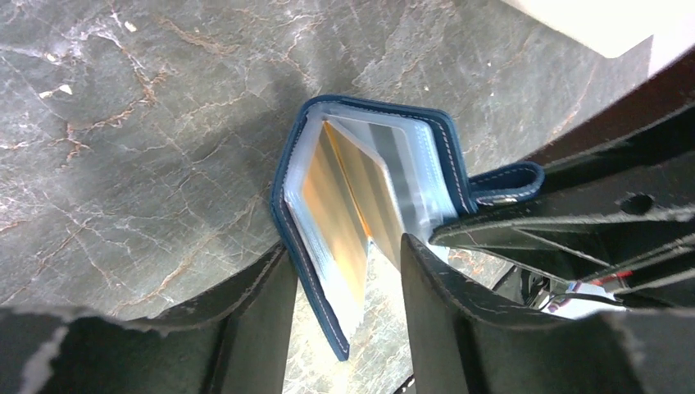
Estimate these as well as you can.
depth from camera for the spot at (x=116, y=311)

14.9 cm

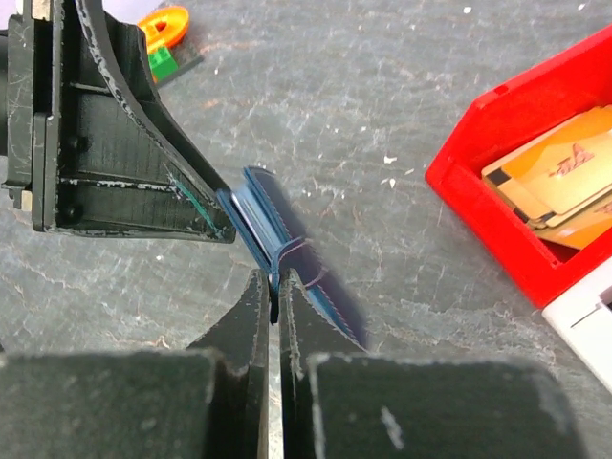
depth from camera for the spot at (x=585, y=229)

26.4 cm

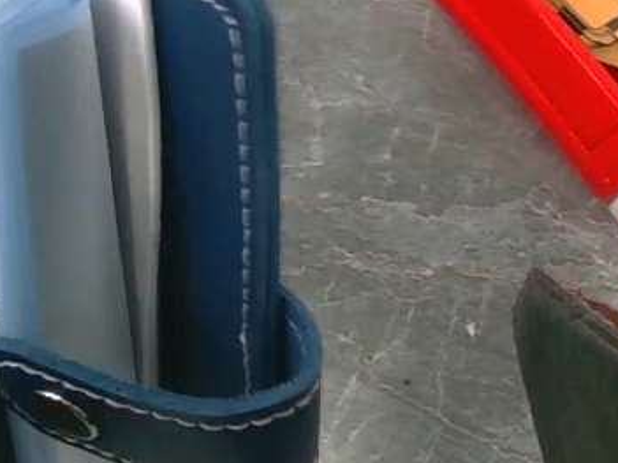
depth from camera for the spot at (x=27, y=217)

10.0 cm

